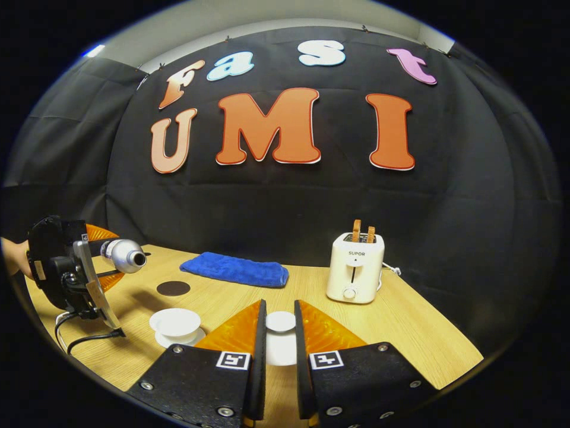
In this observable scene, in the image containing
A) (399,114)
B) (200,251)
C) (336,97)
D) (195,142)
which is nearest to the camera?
(399,114)

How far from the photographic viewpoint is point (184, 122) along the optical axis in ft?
2.247

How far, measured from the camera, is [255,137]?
623 mm

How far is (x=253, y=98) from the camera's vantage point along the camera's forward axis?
59.6cm

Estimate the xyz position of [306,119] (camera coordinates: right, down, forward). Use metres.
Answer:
(0.072, -0.358, 0.556)

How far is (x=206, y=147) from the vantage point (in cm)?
68.2

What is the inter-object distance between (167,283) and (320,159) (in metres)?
0.656

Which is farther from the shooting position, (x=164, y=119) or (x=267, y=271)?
(x=164, y=119)

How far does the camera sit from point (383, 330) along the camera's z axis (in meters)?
0.271

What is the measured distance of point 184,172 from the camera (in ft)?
2.371

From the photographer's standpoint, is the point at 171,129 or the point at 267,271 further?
the point at 171,129

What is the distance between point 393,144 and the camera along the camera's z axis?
482 millimetres

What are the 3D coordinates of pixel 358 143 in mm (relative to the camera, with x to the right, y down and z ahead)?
(231, -251, 524)

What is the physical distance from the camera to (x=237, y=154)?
65.5 cm

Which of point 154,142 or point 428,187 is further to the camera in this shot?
point 154,142

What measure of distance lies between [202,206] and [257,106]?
50.5 centimetres

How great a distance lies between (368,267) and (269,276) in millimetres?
314

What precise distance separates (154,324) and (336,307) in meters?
0.393

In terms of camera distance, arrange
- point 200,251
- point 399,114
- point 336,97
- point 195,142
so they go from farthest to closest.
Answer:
point 200,251, point 195,142, point 336,97, point 399,114

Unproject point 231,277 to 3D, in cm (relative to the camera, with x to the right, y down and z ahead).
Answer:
(-17.1, 23.0, 55.8)

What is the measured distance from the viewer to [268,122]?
596 mm

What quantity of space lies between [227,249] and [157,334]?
53.9cm

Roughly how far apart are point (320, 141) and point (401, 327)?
2.028ft
